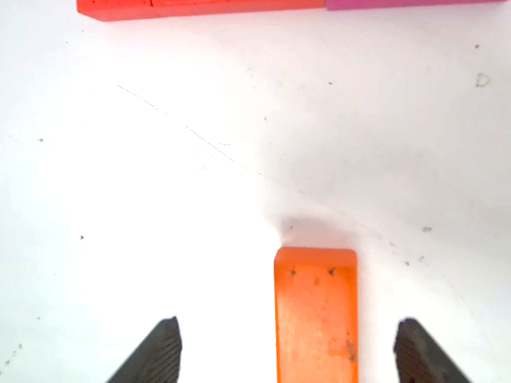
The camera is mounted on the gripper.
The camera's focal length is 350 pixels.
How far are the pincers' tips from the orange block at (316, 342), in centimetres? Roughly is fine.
around 3 cm
